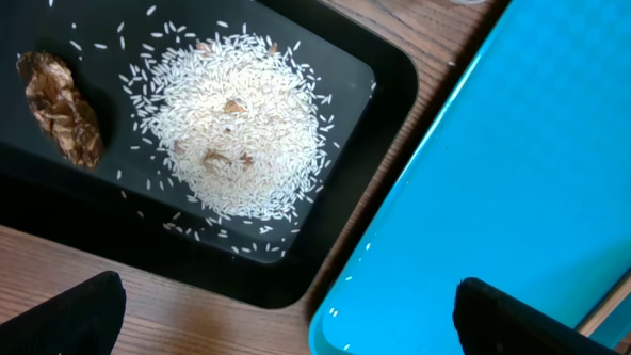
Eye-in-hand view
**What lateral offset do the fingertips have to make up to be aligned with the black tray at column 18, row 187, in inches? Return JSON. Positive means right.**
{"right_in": -6.8}

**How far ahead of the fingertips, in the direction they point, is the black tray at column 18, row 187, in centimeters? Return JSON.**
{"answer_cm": 11.8}

